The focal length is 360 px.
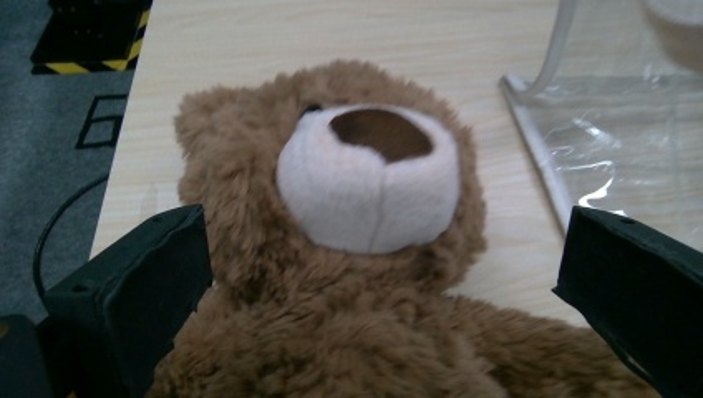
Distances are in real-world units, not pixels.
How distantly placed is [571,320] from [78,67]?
1.481 m

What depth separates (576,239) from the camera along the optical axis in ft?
0.285

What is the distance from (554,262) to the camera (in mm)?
222

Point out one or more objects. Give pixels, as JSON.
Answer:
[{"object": "bear", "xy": [365, 249]}]

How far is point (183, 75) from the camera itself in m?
0.295

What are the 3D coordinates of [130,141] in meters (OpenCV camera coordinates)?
(-0.161, -0.042, 0.260)

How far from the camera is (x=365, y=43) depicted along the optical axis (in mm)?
321

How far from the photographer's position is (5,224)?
35.19 inches

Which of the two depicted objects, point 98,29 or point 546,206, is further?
point 98,29

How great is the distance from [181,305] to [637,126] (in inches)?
13.31

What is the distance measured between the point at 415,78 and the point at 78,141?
43.90 inches

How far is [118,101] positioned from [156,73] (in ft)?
3.302

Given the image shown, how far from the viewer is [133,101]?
0.279 m

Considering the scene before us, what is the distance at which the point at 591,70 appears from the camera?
1.019 feet

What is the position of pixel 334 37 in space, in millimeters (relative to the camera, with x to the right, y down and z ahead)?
(-16, -146, 324)

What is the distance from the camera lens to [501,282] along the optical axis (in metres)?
0.215

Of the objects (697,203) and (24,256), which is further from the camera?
(24,256)
